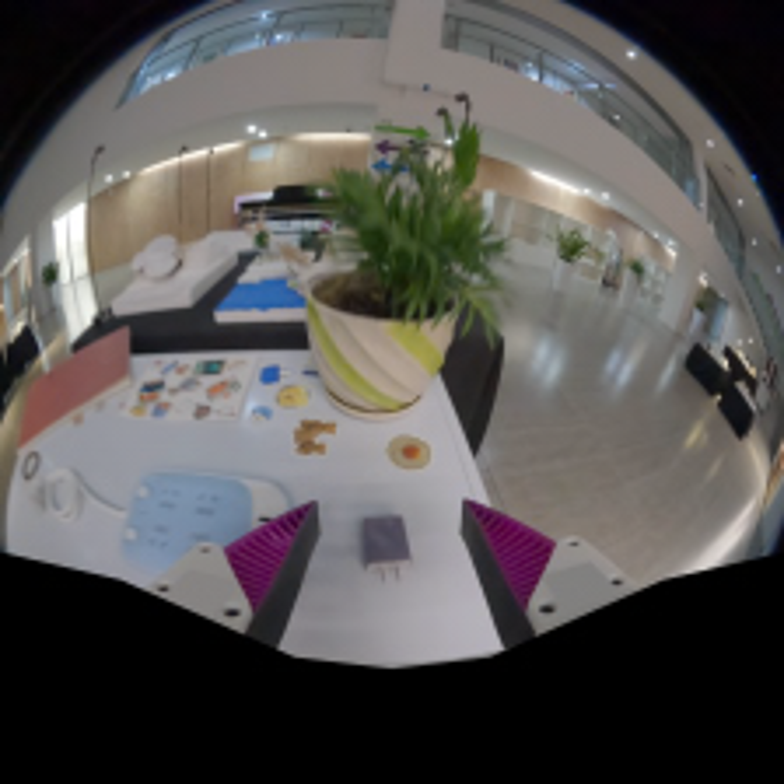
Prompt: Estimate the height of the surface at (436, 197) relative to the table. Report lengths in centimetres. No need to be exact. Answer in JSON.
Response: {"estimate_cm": 27}

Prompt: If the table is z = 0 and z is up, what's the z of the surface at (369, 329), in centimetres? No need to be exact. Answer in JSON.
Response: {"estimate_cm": 14}

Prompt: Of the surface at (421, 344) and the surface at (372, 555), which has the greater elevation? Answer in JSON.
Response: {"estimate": "surface at (421, 344)"}

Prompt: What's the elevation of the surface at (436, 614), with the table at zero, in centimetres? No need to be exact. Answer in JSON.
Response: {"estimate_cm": 0}

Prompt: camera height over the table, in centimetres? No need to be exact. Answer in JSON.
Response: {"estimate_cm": 27}

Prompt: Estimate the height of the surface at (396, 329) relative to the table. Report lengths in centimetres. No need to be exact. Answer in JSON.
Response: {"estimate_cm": 15}

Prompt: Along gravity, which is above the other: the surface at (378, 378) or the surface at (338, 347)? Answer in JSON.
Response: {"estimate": "surface at (338, 347)"}

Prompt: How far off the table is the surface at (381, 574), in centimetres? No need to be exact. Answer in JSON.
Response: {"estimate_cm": 0}

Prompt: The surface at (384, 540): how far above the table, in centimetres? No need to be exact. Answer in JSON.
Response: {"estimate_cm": 2}

